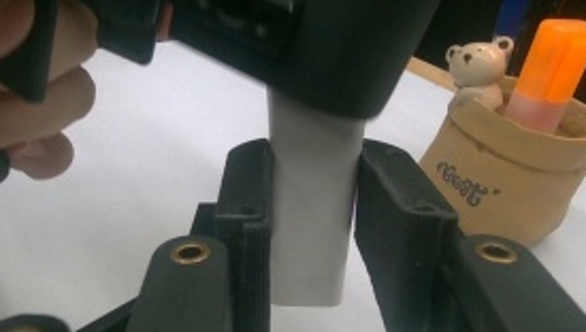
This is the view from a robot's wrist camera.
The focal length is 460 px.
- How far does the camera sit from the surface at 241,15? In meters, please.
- around 0.060 m
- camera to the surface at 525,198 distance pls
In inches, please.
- around 9.5 in
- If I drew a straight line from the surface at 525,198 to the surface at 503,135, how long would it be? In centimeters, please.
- around 3.6 cm
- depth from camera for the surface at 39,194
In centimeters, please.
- around 24.7 cm
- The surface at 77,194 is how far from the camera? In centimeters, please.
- around 25.2 cm
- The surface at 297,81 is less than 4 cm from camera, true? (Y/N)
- N
